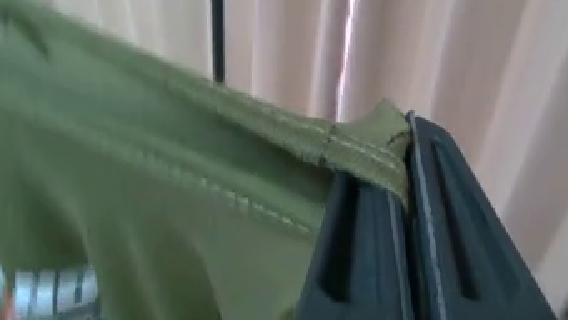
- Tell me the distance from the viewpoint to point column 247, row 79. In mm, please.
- Roughly 1227 millimeters from the viewpoint.
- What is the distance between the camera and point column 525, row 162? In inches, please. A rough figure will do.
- 34 inches.
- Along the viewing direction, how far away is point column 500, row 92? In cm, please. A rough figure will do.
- Somewhere near 81 centimeters.
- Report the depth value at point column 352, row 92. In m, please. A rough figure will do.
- The camera is 1.01 meters from point column 352, row 92.
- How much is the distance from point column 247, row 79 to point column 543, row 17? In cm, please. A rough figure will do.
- About 68 centimeters apart.
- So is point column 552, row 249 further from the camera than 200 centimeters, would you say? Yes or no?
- No
